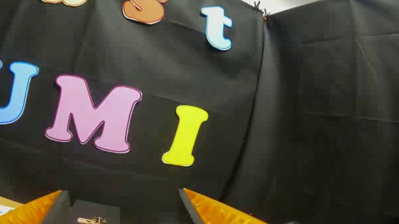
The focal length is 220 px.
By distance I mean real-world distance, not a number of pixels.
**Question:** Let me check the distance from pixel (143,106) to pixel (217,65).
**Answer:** 441 millimetres

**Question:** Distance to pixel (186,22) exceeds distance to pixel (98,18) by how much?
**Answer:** 212 millimetres

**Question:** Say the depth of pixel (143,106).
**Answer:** 899 millimetres

